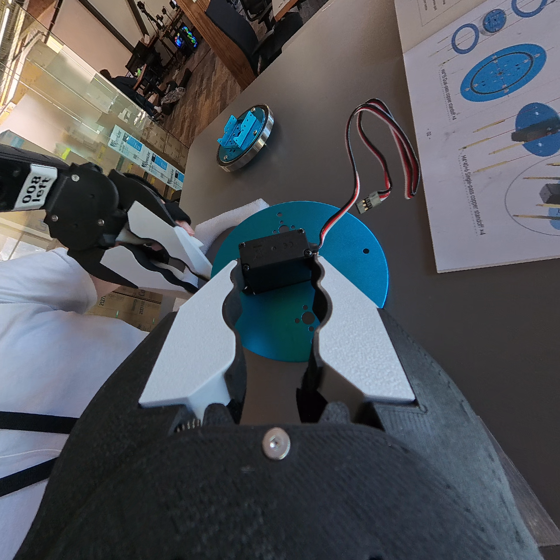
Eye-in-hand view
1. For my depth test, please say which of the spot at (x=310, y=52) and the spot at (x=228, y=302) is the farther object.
spot at (x=310, y=52)
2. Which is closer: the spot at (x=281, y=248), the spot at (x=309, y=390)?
spot at (x=281, y=248)
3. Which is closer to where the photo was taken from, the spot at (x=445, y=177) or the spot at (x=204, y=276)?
spot at (x=445, y=177)
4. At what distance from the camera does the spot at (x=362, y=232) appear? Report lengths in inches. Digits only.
6.4
